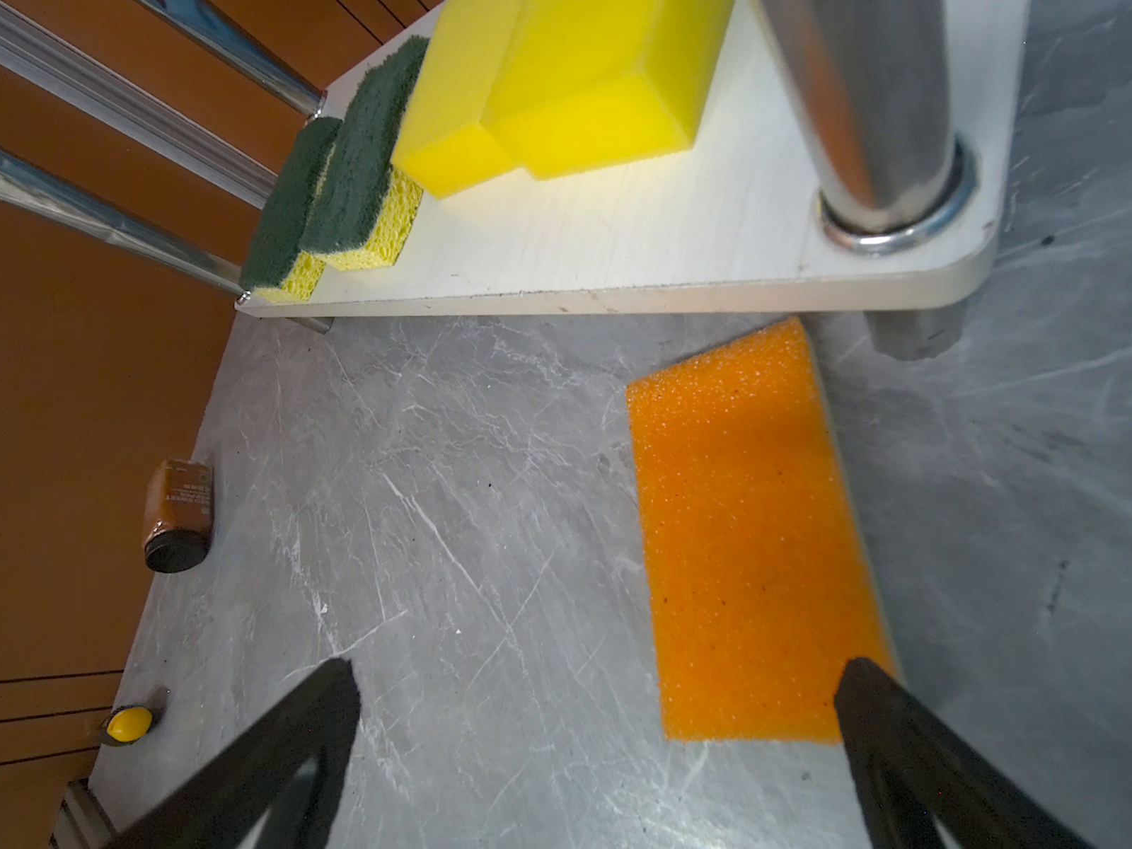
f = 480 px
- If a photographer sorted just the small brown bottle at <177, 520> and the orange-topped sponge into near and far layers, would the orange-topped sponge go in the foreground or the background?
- the foreground
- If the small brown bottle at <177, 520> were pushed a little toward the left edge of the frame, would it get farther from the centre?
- yes
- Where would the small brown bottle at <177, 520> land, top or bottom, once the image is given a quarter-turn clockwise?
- top
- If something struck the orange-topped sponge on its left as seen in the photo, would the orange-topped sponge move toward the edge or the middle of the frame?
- the edge
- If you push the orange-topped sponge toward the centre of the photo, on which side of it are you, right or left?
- right
